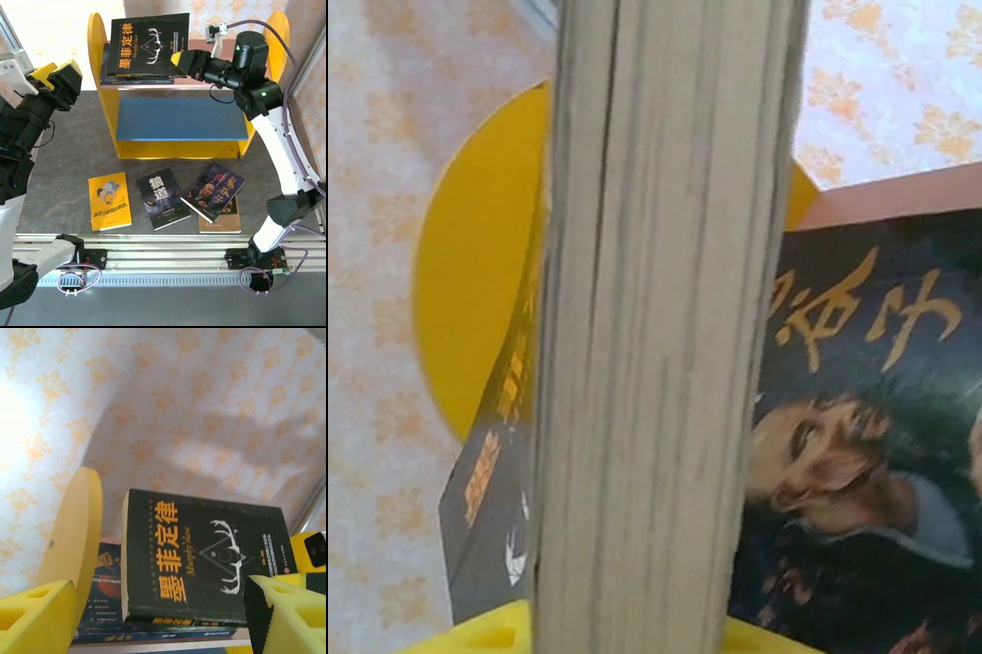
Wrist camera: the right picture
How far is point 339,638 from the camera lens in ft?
2.181

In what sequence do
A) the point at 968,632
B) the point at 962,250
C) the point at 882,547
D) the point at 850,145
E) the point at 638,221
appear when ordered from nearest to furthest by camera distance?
the point at 638,221 < the point at 968,632 < the point at 882,547 < the point at 962,250 < the point at 850,145

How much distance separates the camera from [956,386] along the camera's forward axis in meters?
0.185

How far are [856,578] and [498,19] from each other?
67.4 cm

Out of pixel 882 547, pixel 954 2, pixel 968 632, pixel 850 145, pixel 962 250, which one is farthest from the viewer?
pixel 850 145

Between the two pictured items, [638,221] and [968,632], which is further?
[968,632]

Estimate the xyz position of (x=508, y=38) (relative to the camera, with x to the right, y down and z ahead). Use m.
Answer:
(-0.143, -0.279, 0.712)

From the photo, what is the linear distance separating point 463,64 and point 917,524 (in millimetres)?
651

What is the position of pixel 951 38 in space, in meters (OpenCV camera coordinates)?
(0.192, -0.188, 0.492)

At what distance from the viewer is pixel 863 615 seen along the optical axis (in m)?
0.161

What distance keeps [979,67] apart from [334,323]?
55.5cm

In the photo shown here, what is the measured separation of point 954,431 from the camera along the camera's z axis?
0.176 m

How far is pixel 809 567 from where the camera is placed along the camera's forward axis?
18.3cm

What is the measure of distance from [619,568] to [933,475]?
140 mm

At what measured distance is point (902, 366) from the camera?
0.672 feet

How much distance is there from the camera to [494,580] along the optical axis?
17.2 cm

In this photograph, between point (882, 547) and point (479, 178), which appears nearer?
point (882, 547)

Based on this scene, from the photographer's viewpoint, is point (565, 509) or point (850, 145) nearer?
point (565, 509)

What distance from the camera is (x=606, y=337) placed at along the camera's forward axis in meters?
0.049

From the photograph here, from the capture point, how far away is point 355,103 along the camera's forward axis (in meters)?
0.654

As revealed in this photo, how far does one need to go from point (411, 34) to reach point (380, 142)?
0.104 m

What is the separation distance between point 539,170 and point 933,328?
16.1 centimetres

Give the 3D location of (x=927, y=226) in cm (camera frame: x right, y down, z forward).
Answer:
(8.5, -3.1, 23.5)
